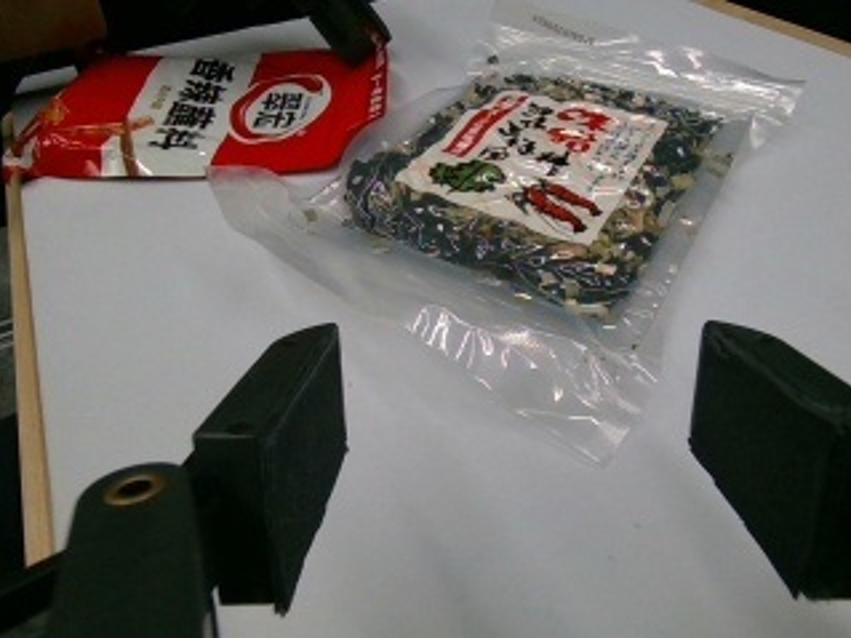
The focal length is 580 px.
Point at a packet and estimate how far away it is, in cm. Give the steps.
Pixel: (156, 116)
Opposite edges: (31, 120), (383, 108)
Apparent size = √((383 − 31)² + (120 − 108)²) = 352 px
True size ≈ 20.5 cm
Depth = focal length × true size / apparent size = 580 × 20.5 / 352 = 33.8 cm
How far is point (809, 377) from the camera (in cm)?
8.0
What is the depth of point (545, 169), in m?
0.279
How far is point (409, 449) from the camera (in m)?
0.193
